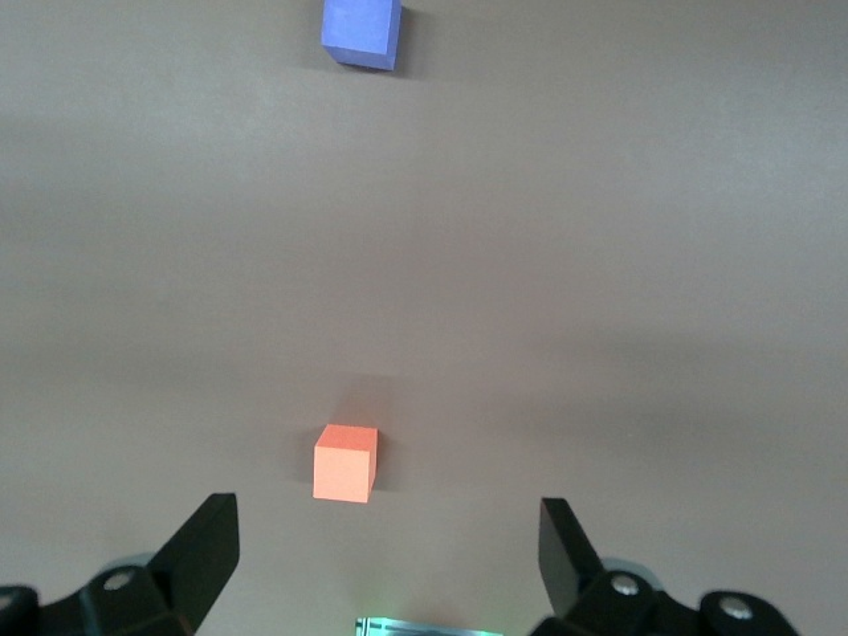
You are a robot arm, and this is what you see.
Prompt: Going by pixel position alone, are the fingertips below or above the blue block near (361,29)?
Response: The fingertips appear below the blue block near (361,29) in the 2D image.

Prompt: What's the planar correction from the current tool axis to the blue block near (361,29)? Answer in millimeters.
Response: To line the gripper up with the blue block near (361,29) in its own frame, it should move 45 mm to the left and 281 mm up.

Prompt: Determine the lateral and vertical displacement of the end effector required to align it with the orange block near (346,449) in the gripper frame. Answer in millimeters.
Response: Shift 73 mm to the left and 124 mm down.

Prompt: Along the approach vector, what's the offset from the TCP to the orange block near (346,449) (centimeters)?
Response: Roughly 37.7 cm ahead of the tips.

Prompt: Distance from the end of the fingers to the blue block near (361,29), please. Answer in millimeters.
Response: About 428 mm from the blue block near (361,29).

